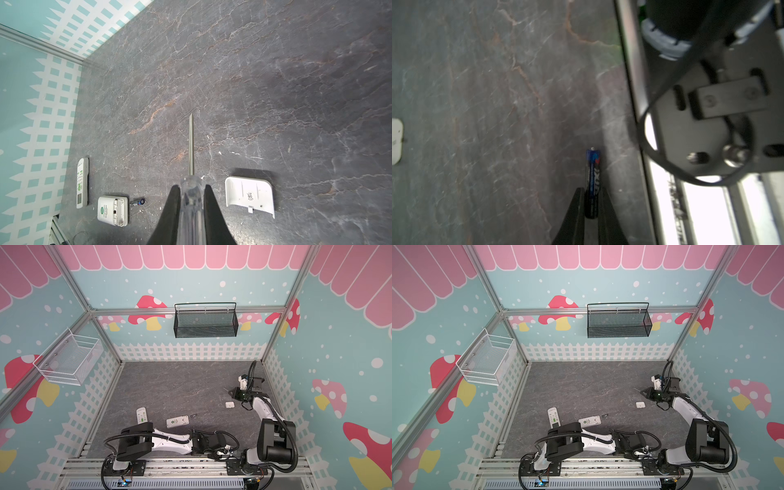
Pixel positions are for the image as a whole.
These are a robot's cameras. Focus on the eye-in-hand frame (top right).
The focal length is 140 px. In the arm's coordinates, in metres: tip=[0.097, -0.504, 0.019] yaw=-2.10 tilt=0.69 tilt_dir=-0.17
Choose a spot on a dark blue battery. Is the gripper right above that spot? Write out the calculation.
Dark blue battery: at (592, 167)
Going straight down, the gripper lands at: (590, 195)
Error right in the image ≈ 0.002 m
Error up in the image ≈ 0.017 m
Image right, in the arm's axes = (cos(yaw), sin(yaw)) = (cos(-2.10), sin(-2.10)) = (-0.505, -0.863)
Image up, in the arm's axes = (-sin(yaw), cos(yaw)) = (0.863, -0.505)
Move = error right × image right + error up × image up = 0.002 × (-0.505, -0.863) + 0.017 × (0.863, -0.505) = (0.014, -0.010) m
Target = tip + move = (0.097, -0.504) + (0.014, -0.010) = (0.111, -0.514) m
Length of the move = √(0.014² + (-0.010)²) = 0.017 m
Lined up (within 0.02 m)? 0.017 < 0.02, so yes
